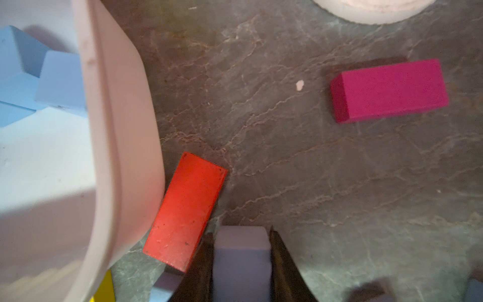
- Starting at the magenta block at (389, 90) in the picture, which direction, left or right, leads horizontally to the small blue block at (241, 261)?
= left
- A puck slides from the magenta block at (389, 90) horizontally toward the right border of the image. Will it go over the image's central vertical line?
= no
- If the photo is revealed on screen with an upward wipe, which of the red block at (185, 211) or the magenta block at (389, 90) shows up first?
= the red block
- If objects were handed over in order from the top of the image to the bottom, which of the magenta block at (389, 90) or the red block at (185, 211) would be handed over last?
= the red block
